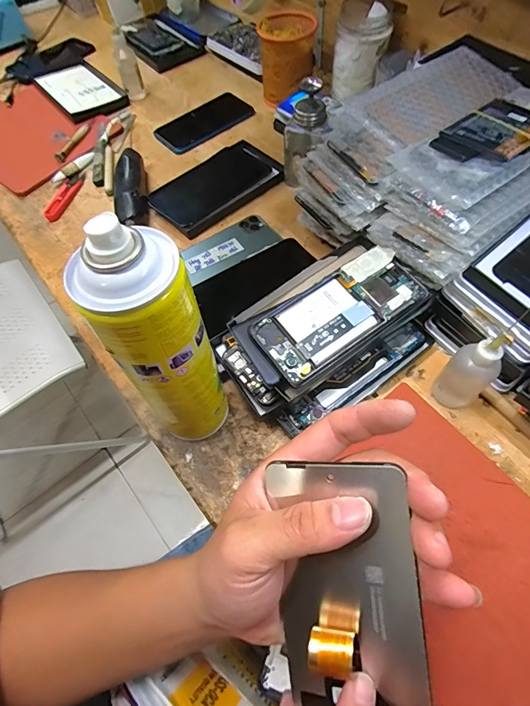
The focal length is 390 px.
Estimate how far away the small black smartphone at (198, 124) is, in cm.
62.1
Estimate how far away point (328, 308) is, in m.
0.344
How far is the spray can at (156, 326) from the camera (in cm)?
27.7
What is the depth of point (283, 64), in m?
0.556
